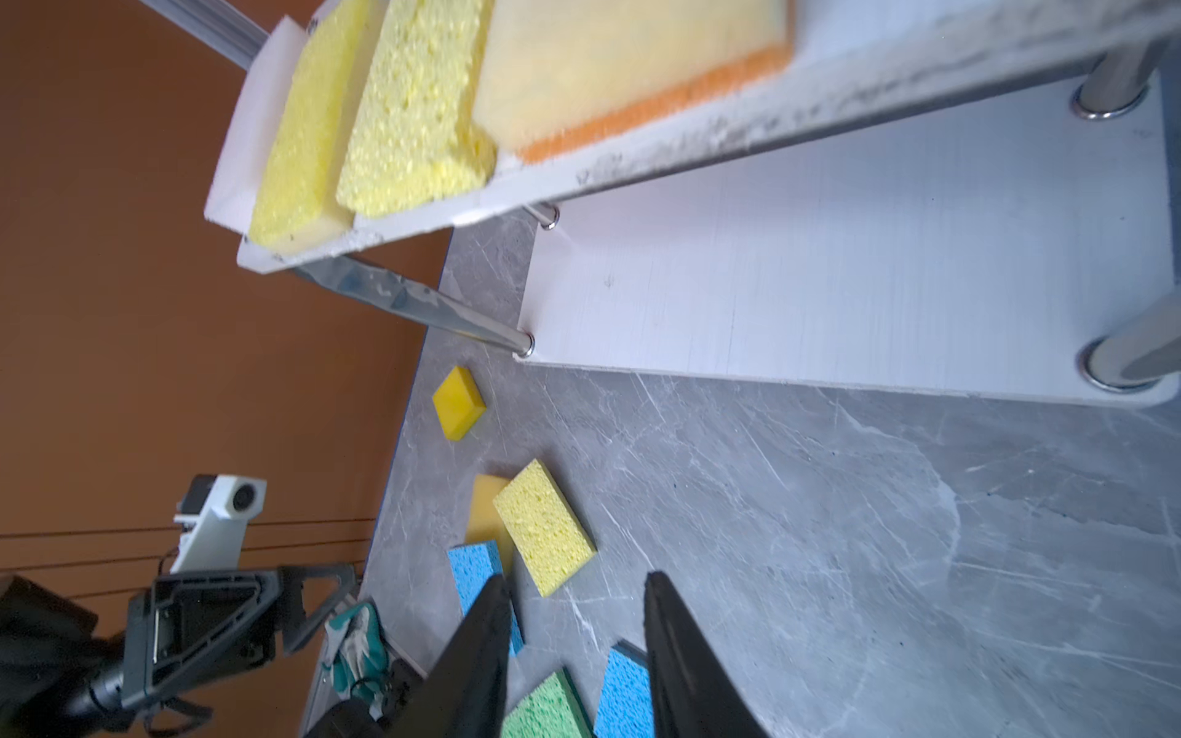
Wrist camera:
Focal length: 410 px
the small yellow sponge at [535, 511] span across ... 0.078 m
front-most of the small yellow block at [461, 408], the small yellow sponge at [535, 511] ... the small yellow sponge
